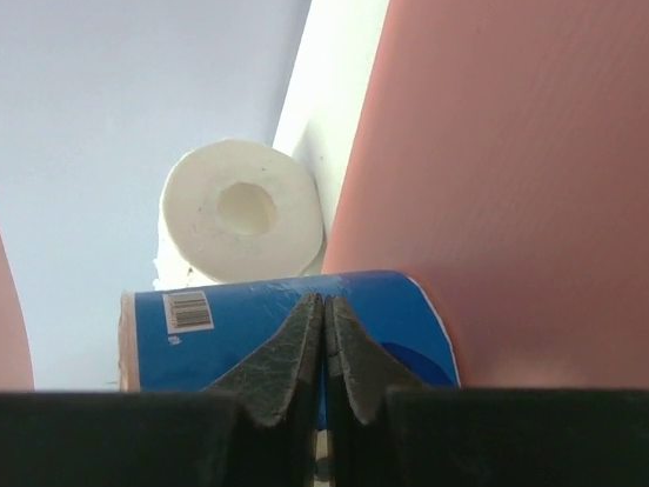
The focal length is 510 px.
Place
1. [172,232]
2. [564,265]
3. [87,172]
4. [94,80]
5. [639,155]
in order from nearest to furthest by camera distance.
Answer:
[639,155]
[564,265]
[172,232]
[94,80]
[87,172]

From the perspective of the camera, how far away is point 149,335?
5.82 inches

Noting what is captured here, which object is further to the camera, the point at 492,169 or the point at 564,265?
the point at 492,169

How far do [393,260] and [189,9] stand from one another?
24.5 cm

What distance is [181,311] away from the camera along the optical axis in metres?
0.16

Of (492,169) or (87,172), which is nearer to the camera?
(492,169)

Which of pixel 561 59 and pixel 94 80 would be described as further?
pixel 94 80

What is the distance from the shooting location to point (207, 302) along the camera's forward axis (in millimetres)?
164

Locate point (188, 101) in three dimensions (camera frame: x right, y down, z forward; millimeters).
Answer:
(-109, -114, 412)

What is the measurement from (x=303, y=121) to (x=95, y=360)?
0.60 m

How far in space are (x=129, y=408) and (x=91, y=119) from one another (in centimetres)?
41.8

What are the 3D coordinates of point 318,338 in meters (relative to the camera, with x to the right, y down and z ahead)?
(-0.001, 0.020, 0.108)

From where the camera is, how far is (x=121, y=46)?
0.36 metres

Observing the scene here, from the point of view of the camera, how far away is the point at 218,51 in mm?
380

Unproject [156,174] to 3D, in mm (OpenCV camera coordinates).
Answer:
(-155, -64, 475)

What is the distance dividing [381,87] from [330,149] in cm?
12.1

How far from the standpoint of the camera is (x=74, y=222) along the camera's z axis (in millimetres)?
503

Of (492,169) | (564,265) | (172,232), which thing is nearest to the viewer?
(564,265)

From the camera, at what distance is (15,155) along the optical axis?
0.41m

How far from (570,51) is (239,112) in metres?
0.34

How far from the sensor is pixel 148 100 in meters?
0.40

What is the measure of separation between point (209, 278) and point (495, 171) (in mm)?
208

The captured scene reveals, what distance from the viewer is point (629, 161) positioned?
0.11m
